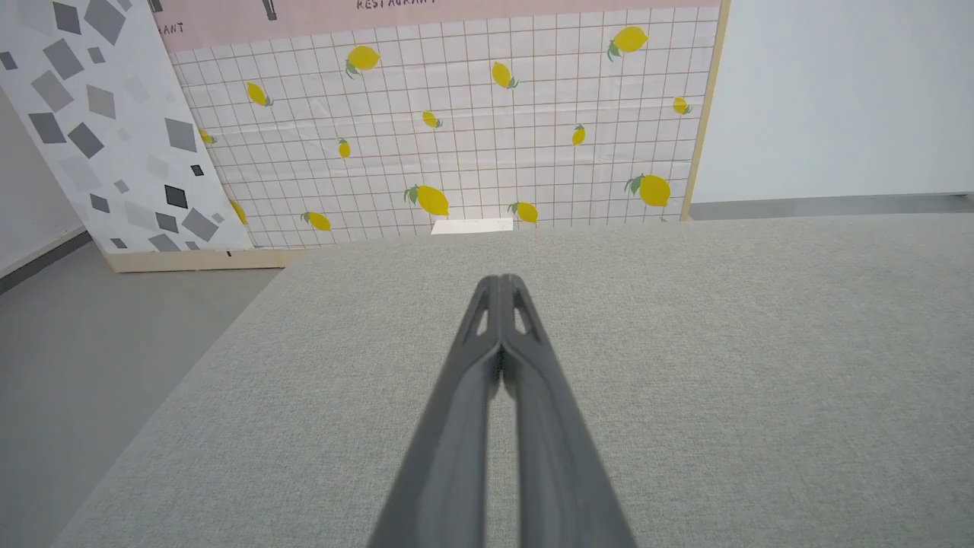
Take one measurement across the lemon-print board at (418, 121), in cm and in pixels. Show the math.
Real size ~ 125.4 cm
Endpoints: (204, 137), (703, 101)
Apparent size = sqrt((703 - 204)**2 + (137 - 101)**2) = 500 px
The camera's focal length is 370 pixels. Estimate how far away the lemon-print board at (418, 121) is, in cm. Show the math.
Depth = focal length * real size / apparent size = 370 * 125.4 / 500 = 92.8 cm
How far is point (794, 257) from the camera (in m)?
0.393
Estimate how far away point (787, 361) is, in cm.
27.7
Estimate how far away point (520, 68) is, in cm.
83.6
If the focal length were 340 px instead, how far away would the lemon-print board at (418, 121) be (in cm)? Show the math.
Depth = focal length * real size / apparent size = 340 * 125.4 / 500 = 85.3 cm
